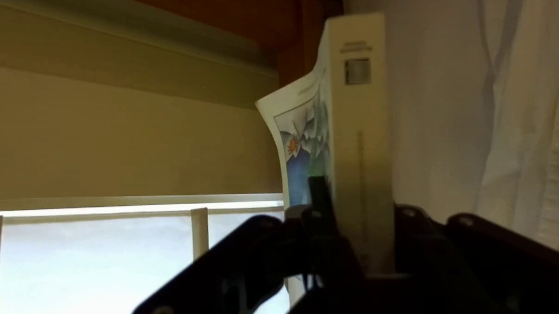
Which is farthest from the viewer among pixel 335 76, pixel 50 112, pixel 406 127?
pixel 406 127

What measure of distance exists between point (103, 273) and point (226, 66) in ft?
1.16

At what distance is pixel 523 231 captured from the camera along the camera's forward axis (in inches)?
13.61

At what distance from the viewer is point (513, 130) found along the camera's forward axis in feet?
1.18

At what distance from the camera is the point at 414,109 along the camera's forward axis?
458 mm

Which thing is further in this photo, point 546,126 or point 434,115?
point 434,115

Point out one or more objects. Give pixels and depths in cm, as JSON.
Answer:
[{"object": "book", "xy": [360, 121], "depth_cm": 10.9}]

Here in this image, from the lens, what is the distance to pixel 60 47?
1.374 ft

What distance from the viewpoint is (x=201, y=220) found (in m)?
0.49

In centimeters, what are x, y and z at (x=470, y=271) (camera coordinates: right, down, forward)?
(5.0, 3.0, 8.9)

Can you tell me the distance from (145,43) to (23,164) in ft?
0.73

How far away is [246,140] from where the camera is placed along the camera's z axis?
553 millimetres

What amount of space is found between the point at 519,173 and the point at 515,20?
0.16 meters

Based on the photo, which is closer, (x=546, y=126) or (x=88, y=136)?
(x=546, y=126)

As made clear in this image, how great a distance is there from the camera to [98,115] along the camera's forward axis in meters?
0.42

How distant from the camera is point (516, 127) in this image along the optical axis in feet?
1.17

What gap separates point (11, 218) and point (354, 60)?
41.6 cm

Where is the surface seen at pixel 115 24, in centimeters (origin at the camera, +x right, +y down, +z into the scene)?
(-22.2, -18.0, 46.5)
